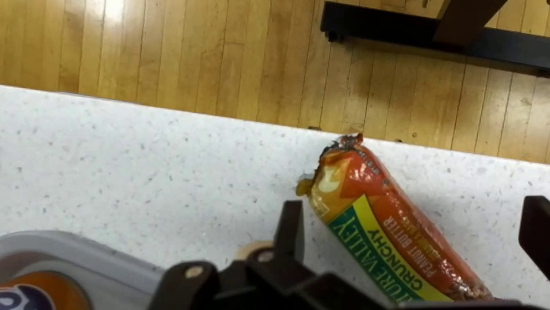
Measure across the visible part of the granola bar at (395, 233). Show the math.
Actual size ≈ 4.1 cm
Endpoints: (358, 264), (422, 212)
Size in pixels = √((422 − 358)² + (264 − 212)²) = 82 px
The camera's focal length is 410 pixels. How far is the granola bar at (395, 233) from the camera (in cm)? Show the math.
Depth = focal length × actual size / size in pixels = 410 × 4.1 / 82 = 20.5 cm
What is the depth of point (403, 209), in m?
0.197
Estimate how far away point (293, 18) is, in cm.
102.5
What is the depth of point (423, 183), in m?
0.219
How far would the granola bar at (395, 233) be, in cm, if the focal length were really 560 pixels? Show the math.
Depth = focal length × actual size / size in pixels = 560 × 4.1 / 82 = 28.0 cm
